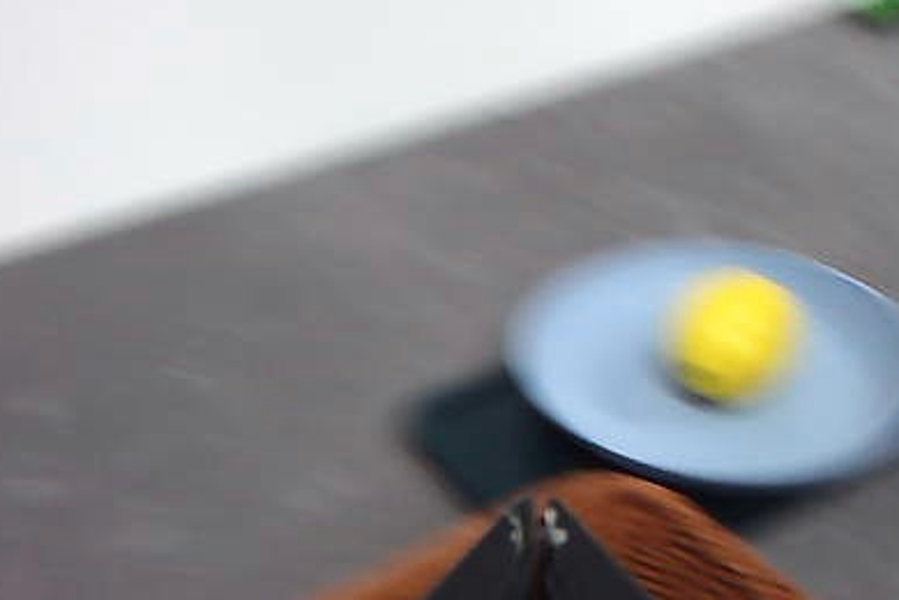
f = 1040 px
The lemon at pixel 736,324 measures 2.5 inches across.
